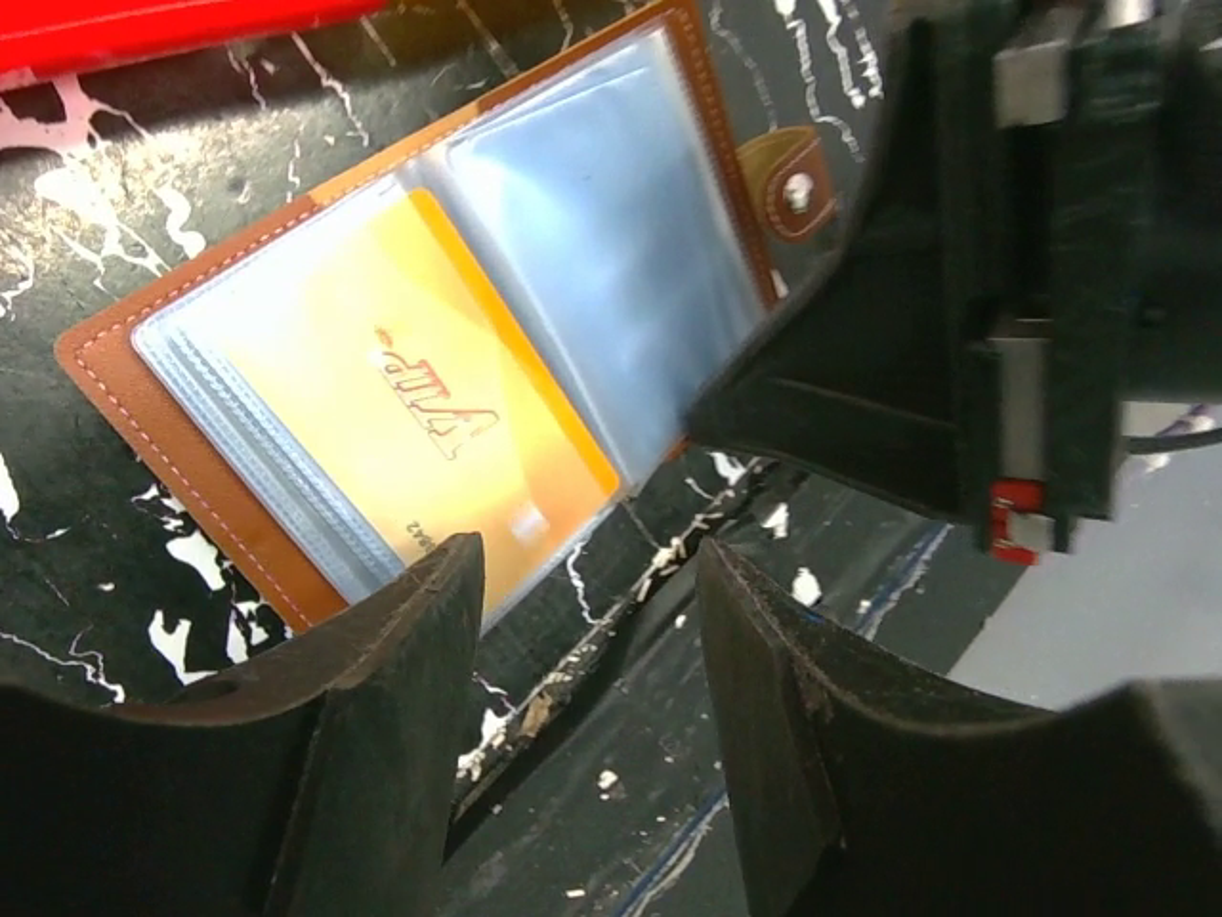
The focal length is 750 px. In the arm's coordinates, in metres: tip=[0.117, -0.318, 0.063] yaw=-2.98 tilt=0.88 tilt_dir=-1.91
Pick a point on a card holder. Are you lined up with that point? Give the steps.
Card holder: at (579, 205)
Spot straight below the gripper: (510, 521)
Offset right in the image ≈ 0.018 m
Offset up in the image ≈ 0.076 m
Image right, in the arm's axes = (cos(yaw), sin(yaw)) = (cos(-2.98), sin(-2.98)) = (-0.987, -0.161)
Image up, in the arm's axes = (-sin(yaw), cos(yaw)) = (0.161, -0.987)
Move = offset right * image right + offset up * image up = 0.018 * (-0.987, -0.161) + 0.076 * (0.161, -0.987) = (-0.006, -0.078) m
Goal = tip + move = (0.117, -0.318) + (-0.006, -0.078) = (0.111, -0.396) m
Distance to move = sqrt((-0.006)^2 + (-0.078)^2) = 0.078 m
Lined up (within 0.02 m)? 0.078 >= 0.02, so no
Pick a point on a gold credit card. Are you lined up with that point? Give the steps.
Gold credit card: at (396, 367)
Spot straight below the gripper: (510, 521)
Offset right in the image ≈ -0.027 m
Offset up in the image ≈ 0.037 m
Image right, in the arm's axes = (cos(yaw), sin(yaw)) = (cos(-2.98), sin(-2.98)) = (-0.987, -0.161)
Image up, in the arm's axes = (-sin(yaw), cos(yaw)) = (0.161, -0.987)
Move = offset right * image right + offset up * image up = -0.027 * (-0.987, -0.161) + 0.037 * (0.161, -0.987) = (0.033, -0.032) m
Goal = tip + move = (0.117, -0.318) + (0.033, -0.032) = (0.150, -0.350) m
Distance to move = sqrt(0.033^2 + (-0.032)^2) = 0.046 m
Lined up (within 0.02 m)? 0.046 >= 0.02, so no
